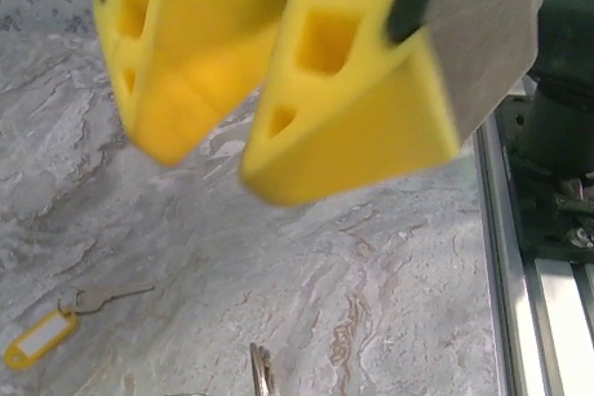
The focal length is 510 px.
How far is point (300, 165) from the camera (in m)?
0.09
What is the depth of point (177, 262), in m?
0.35
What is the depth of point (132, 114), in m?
0.11
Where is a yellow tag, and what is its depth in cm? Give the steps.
Location: (49, 332)
Edge pixels: (7, 366), (71, 312)
Apparent size = sqrt((71 - 7)^2 + (366 - 312)^2) = 84 px
Physical size: about 4.8 cm
Depth = focal length * physical size / apparent size = 510 * 4.8 / 84 = 29.1 cm
